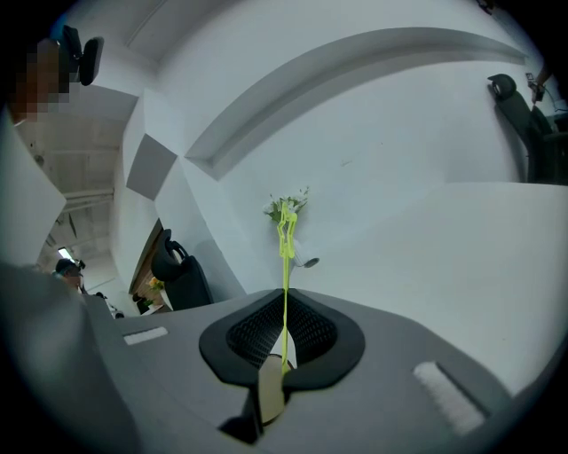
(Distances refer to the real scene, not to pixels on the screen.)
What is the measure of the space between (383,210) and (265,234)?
1.761ft

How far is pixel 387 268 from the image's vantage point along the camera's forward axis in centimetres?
25.7

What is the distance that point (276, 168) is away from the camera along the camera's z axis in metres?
0.572

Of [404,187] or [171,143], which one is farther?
[171,143]

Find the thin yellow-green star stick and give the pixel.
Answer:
[284,258]

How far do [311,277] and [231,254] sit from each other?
0.349 meters

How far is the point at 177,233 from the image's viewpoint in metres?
0.596

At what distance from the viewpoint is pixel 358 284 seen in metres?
0.272

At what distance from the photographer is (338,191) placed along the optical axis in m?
0.513

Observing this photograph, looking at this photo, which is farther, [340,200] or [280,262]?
[280,262]

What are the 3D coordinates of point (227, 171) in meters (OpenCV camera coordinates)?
(-0.304, -0.282, 0.649)

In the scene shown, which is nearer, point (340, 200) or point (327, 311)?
point (327, 311)

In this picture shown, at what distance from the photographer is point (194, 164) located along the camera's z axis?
0.579 m

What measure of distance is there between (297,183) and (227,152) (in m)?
0.422

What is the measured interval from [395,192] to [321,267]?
1.378 ft

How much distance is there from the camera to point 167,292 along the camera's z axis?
0.526 meters

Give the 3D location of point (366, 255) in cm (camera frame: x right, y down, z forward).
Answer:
(24.0, 9.2, 35.7)

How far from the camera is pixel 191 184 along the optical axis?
51.7cm
